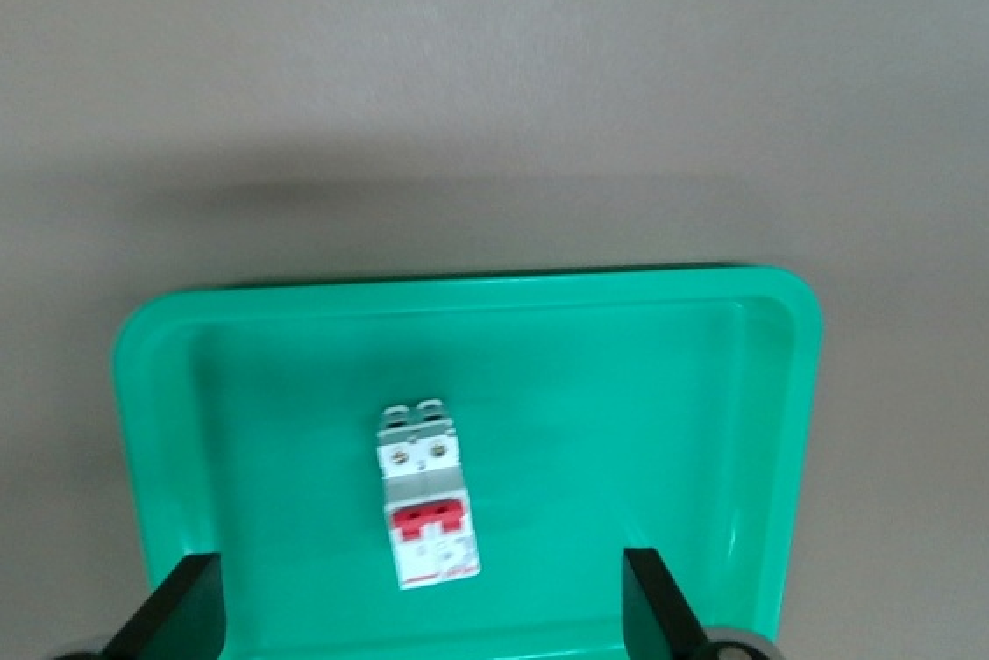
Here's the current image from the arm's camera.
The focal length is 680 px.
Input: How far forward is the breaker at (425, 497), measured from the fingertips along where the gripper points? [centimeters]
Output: 12
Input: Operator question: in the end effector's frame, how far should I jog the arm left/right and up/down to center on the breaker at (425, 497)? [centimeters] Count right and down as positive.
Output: -1, 3
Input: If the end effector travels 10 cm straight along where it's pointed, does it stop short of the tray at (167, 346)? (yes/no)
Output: Yes
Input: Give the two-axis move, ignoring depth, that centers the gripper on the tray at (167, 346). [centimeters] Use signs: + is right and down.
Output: -12, -3
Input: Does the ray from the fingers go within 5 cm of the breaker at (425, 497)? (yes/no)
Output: Yes
